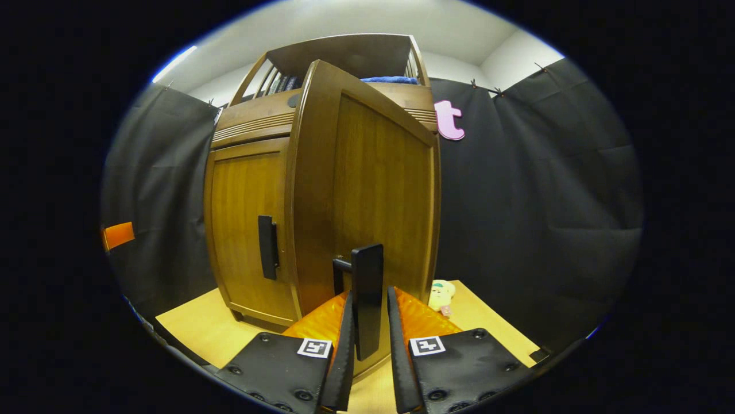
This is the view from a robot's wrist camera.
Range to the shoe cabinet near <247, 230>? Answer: The camera is 308 mm from the shoe cabinet near <247, 230>.
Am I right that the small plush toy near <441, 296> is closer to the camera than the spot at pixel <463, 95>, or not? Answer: yes
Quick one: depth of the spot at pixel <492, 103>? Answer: Around 777 mm.
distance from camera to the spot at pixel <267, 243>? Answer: About 294 mm from the camera.
